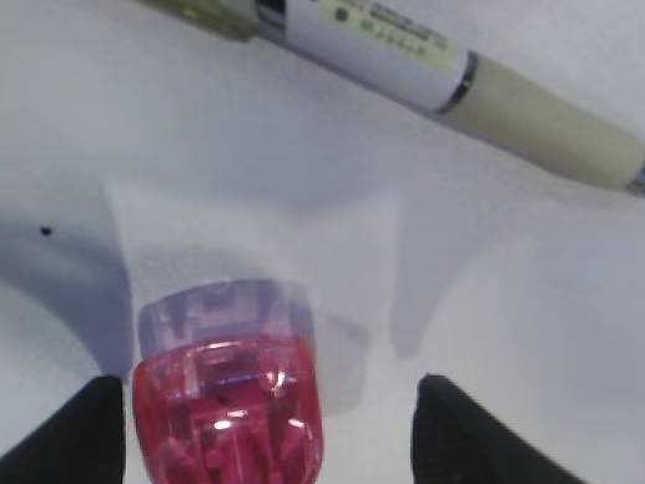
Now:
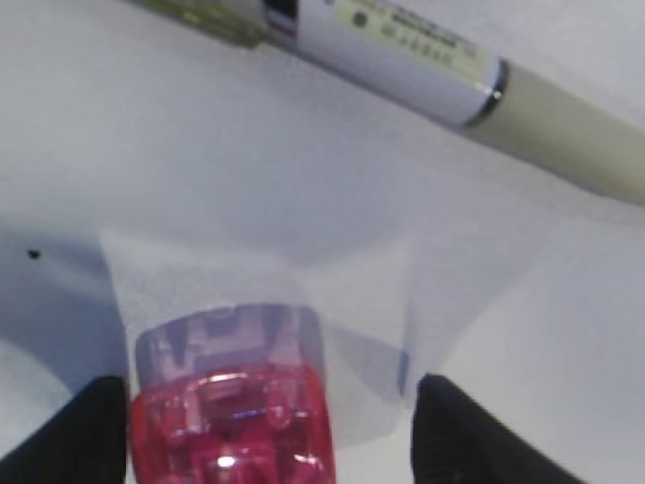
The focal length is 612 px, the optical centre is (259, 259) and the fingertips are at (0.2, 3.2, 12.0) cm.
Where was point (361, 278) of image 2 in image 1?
[346, 258]
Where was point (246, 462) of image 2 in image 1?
[240, 425]
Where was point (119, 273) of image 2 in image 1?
[123, 250]
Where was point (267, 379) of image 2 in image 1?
[260, 348]
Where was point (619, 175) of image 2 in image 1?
[584, 159]
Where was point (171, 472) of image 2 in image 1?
[170, 434]
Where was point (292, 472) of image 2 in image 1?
[283, 435]
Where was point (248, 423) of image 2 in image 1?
[242, 388]
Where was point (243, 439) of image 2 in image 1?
[238, 403]
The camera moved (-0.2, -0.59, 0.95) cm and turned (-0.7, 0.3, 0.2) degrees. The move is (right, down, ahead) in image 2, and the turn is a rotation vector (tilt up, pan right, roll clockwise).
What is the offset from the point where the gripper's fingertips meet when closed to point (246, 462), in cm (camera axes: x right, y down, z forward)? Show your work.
In image 1: (240, 425)
Lens distortion: small
Without the rotation = (240, 425) rotated by (0.7, -0.3, -0.2) degrees = (237, 417)
Parallax in y = 417 - 462 = -45 px
Pixels from centre = 417 - 259 = 158 px
Depth = (focal length * move down - pixels from centre * move ahead) / parallax = (612 * (-0.59) - 158 * 0.95) / (-45) = (-361.08 - 150.1) / (-45) = -511.18 / (-45) = 11.4 cm
Right of the camera = (x - centre x) * depth / focal length = (246 - 259) * 11.4 / 612 = -0.2 cm
Down from the camera = (y - centre y) * depth / focal length = (462 - 259) * 11.4 / 612 = 3.8 cm
From the fingertips = (right, down, depth) - fingertips = (-0.2, 3.8, 11.4) - (0.2, 3.2, 12.0) = (-0.4, 0.6, -0.6) cm
Would the fingertips close on that exact spot? yes
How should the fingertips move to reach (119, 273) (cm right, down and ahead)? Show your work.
In image 1: (123, 250)
Lens distortion: small
Without the rotation = (123, 250) rotated by (0.7, -0.3, -0.2) degrees = (120, 243)
Parallax in y = 243 - 273 = -30 px
Pixels from centre = 243 - 259 = -16 px
Depth = (focal length * move down - pixels from centre * move ahead) / parallax = (612 * (-0.59) - (-16) * 0.95) / (-30) = (-361.08 - (-15.2)) / (-30) = -345.88 / (-30) = 11.5 cm
Right of the camera = (x - centre x) * depth / focal length = (119 - 259) * 11.5 / 612 = -2.6 cm
Down from the camera = (y - centre y) * depth / focal length = (273 - 259) * 11.5 / 612 = 0.3 cm
From the fingertips = (right, down, depth) - fingertips = (-2.6, 0.3, 11.5) - (0.2, 3.2, 12.0) = (-2.8, -2.9, -0.5) cm
Would the fingertips close on that exact spot? no
